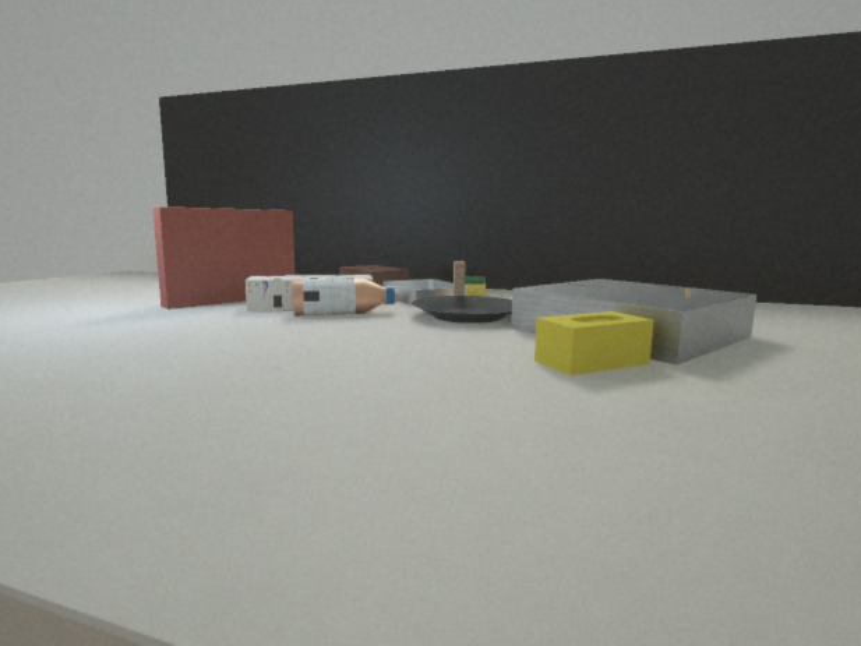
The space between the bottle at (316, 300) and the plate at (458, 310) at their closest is 2.7 cm.
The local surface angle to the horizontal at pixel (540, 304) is 90°.
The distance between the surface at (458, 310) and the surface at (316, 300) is 22.1 cm.
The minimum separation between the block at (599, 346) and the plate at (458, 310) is 15.9 cm.
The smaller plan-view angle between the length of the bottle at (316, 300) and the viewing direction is 76°.
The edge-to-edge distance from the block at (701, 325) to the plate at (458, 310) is 1.5 cm.
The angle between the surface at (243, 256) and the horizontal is 90°.
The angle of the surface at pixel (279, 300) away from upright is 0°.
